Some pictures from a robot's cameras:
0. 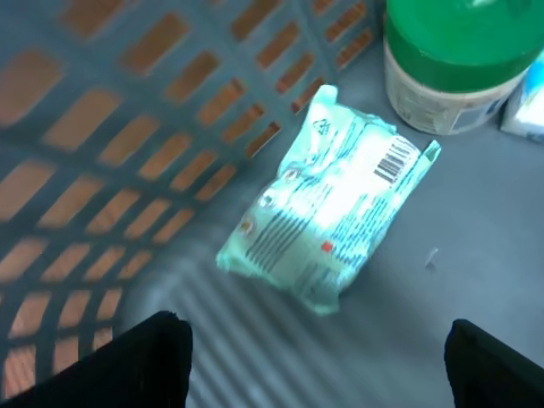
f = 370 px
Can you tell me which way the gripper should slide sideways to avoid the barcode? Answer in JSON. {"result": "left"}
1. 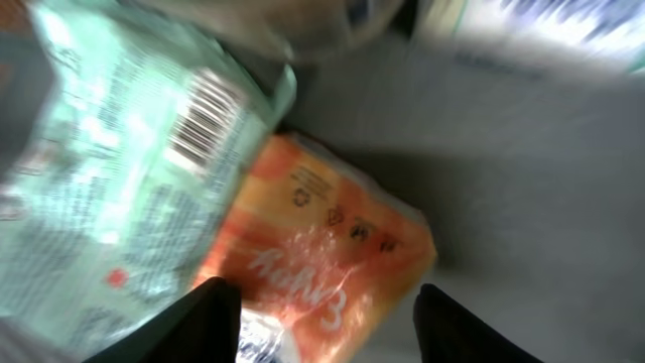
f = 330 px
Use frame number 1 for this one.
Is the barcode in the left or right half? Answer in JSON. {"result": "left"}
